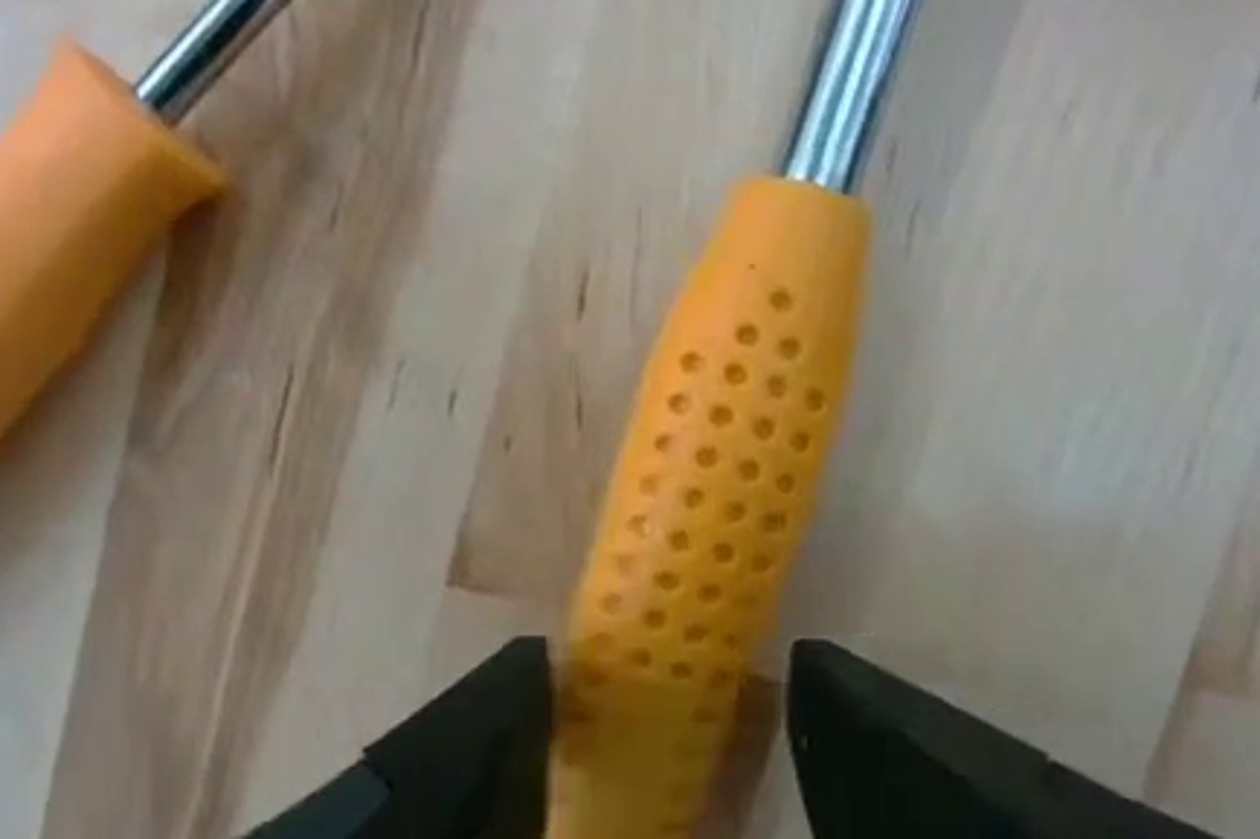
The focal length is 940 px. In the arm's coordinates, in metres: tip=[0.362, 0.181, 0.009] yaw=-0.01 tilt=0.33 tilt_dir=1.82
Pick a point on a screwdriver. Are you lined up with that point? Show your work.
Screwdriver: at (741, 396)
Going straight down, the gripper lands at: (690, 681)
Gap right in the picture ≈ 0.005 m
Gap up in the picture ≈ 0.032 m
Picture right, in the arm's axes = (cos(yaw), sin(yaw)) = (cos(-0.01), sin(-0.01)) = (1.000, -0.010)
Picture up, in the arm's axes = (-sin(yaw), cos(yaw)) = (0.010, 1.000)
Move = gap right · picture right + gap up · picture up = 0.005 · (1.000, -0.010) + 0.032 · (0.010, 1.000) = (0.005, 0.032) m
Target = tip + move = (0.362, 0.181) + (0.005, 0.032) = (0.367, 0.213) m
Length of the move = √(0.005² + 0.032²) = 0.032 m
Lined up (within 0.02 m)? 0.032 ≥ 0.02, so no
